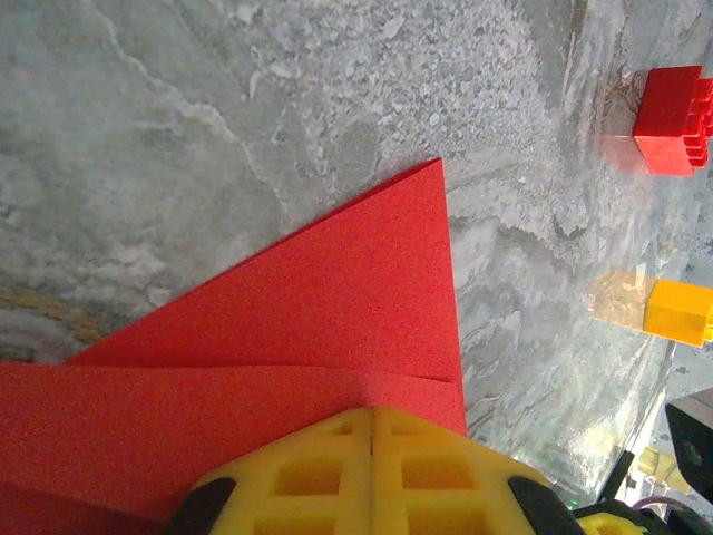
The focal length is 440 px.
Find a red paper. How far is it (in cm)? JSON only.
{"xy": [119, 439], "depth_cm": 5.5}
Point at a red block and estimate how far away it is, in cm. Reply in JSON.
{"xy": [674, 122], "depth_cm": 19.0}
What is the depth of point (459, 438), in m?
0.075
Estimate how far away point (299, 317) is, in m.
0.072
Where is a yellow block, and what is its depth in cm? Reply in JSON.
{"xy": [680, 307], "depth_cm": 31.8}
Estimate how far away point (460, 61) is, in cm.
9.3
